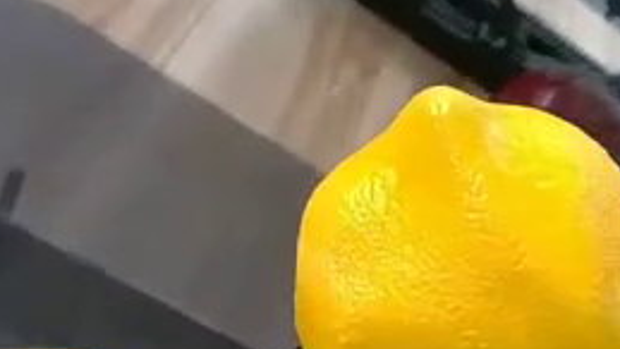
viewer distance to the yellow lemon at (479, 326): 0.08 m
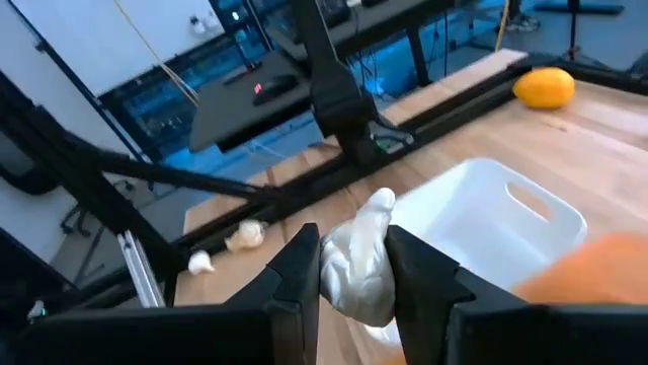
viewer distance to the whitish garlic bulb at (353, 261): 0.09 m
